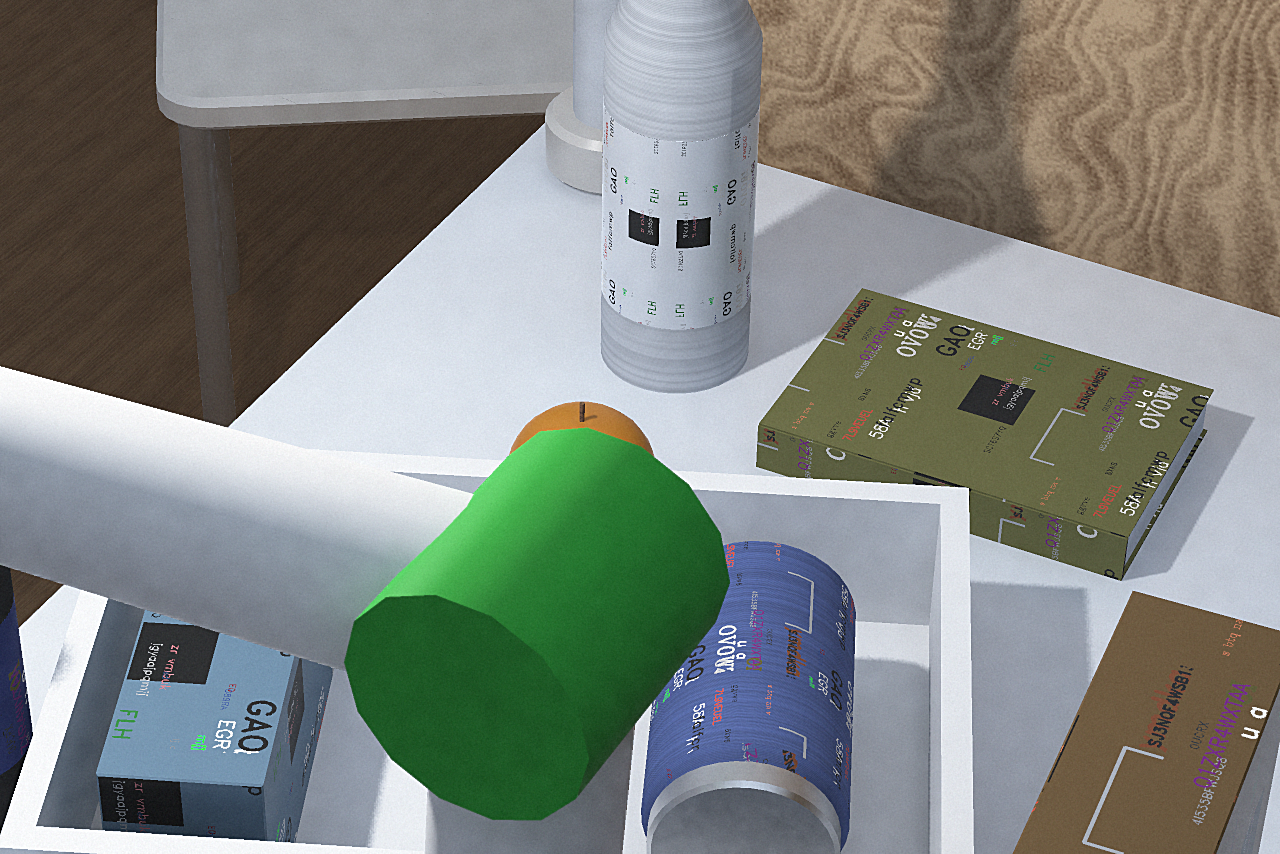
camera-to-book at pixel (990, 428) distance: 1.53m
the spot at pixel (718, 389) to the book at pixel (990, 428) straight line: 0.15m
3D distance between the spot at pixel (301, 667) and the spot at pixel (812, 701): 0.21m
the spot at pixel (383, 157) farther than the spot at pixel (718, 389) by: 1.70m
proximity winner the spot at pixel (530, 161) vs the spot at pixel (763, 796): the spot at pixel (763, 796)
